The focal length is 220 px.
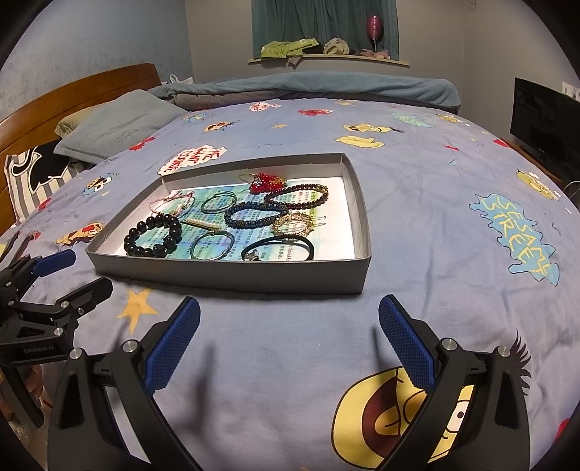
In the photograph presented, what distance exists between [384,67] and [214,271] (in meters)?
2.438

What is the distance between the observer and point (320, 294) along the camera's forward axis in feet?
0.488

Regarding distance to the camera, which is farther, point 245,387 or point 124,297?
point 124,297

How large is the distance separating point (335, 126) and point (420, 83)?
825mm

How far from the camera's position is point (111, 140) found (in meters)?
0.615

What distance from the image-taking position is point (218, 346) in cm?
13.4

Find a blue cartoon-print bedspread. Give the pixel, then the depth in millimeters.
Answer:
(435, 202), 221 millimeters

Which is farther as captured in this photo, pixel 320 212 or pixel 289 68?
pixel 289 68

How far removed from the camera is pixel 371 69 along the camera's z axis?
1.614 metres

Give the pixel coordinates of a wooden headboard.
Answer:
(73, 94)

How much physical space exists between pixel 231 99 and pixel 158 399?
127.4 centimetres

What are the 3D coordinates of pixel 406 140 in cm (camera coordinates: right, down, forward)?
(26.3, -21.5, 40.9)

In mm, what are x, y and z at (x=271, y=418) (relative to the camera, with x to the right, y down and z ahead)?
(-9, 105, 98)

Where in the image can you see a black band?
(279, 246)

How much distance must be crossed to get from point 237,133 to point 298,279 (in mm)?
536

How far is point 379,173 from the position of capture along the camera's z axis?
0.288 m

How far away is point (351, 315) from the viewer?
0.440ft

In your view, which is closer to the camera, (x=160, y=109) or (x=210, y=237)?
(x=210, y=237)

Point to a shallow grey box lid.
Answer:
[232, 277]

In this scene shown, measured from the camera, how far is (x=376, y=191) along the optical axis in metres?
0.252

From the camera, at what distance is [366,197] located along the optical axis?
9.57 inches
